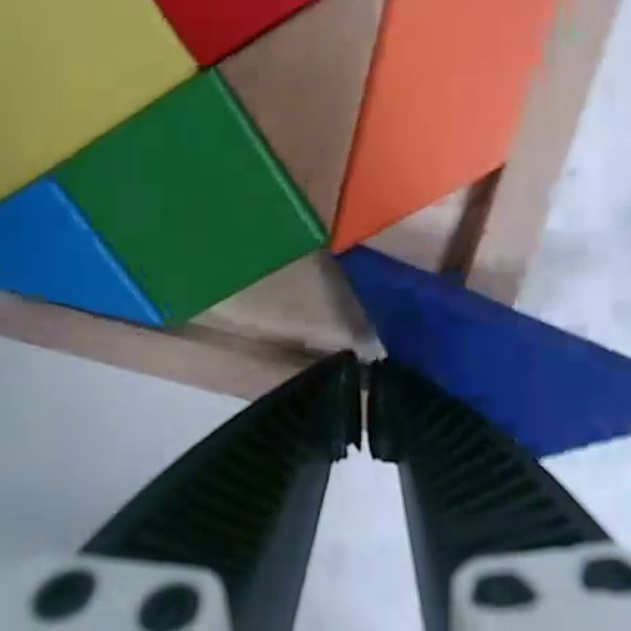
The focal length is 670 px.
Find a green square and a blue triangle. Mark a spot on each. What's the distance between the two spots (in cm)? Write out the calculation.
Green square: pixel (185, 189), depth ≈ 13.1 cm
Blue triangle: pixel (30, 246), depth ≈ 13.6 cm
Gap in the image plane ≈ 3.4 cm
Depth gap = 13.6 - 13.1 = 0.5 cm
Straight-line distance = √(gap in the image plane² + depth gap²) = √(3.4² + 0.5²) = 3.4 cm
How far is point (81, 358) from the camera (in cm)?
15.2
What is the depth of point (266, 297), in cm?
14.7
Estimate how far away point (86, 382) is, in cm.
15.1
